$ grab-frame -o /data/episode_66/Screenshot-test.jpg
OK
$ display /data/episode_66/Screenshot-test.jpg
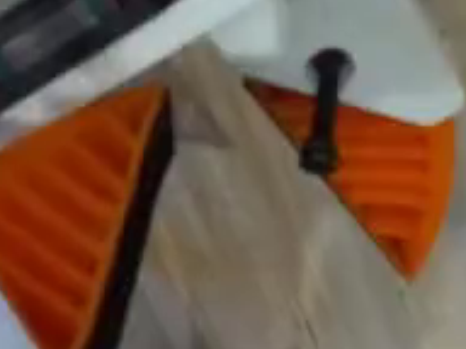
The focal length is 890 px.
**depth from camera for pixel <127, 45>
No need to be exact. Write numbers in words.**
Eighteen centimetres

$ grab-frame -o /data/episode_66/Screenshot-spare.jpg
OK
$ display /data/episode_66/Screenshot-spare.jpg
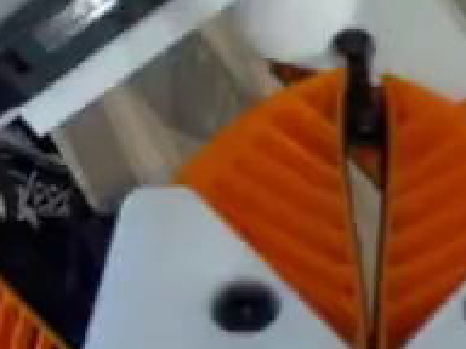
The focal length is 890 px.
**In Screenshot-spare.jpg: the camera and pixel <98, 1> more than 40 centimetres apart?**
No

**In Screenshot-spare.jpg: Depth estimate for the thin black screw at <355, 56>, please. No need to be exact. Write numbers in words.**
Twenty centimetres

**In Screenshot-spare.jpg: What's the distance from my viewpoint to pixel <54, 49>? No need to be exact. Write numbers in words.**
Nineteen centimetres

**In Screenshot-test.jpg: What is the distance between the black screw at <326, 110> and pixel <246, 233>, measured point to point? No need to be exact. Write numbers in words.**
Twenty-five centimetres

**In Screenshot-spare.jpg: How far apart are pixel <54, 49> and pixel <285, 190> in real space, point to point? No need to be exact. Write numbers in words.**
Six centimetres

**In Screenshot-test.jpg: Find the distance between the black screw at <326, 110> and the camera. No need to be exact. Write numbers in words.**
Nineteen centimetres

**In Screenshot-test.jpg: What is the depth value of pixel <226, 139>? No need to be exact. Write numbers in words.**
Forty-two centimetres

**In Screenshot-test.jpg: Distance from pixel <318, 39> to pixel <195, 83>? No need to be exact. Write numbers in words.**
Twenty-one centimetres

